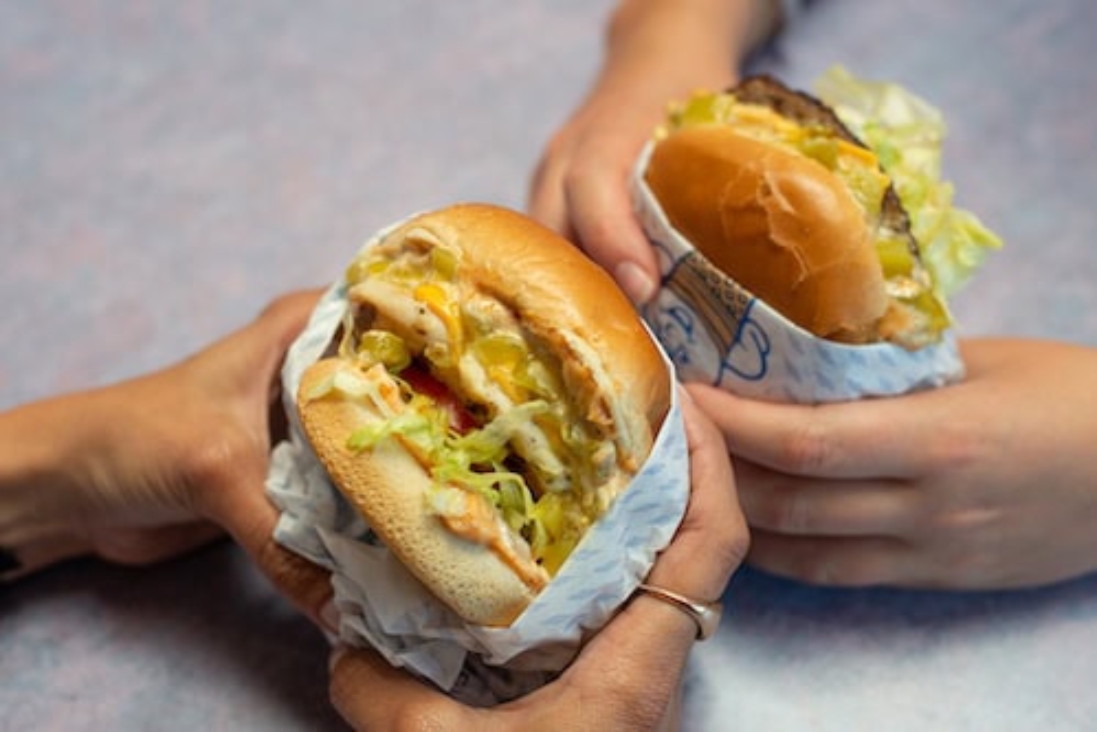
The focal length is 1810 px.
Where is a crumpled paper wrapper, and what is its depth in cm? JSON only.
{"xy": [420, 614], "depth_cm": 53.1}
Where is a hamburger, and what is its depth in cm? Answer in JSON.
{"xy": [482, 403], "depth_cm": 51.0}
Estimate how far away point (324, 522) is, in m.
0.56
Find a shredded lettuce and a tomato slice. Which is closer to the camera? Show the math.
Shredded lettuce: pixel (913, 172), depth: about 62.5 cm
Tomato slice: pixel (440, 398), depth: about 52.1 cm
Comparison: 52.1 < 62.5
Closer to the camera: tomato slice
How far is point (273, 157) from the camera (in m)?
0.83
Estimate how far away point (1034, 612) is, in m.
0.65
